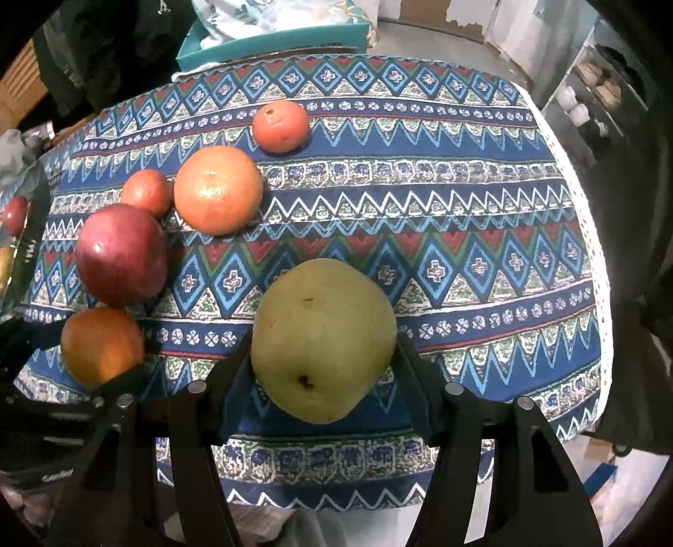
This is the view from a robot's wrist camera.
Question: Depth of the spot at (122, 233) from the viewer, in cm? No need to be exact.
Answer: Close to 12 centimetres.

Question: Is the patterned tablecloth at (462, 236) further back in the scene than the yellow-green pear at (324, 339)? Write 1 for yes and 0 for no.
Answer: 1

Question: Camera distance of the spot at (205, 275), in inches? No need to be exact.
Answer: About 7 inches.

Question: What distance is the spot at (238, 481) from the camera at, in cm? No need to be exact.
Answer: 11 centimetres, roughly.

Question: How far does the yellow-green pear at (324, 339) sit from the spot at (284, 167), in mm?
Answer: My estimate is 168 millimetres.

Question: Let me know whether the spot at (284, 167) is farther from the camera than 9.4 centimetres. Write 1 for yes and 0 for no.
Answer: 1

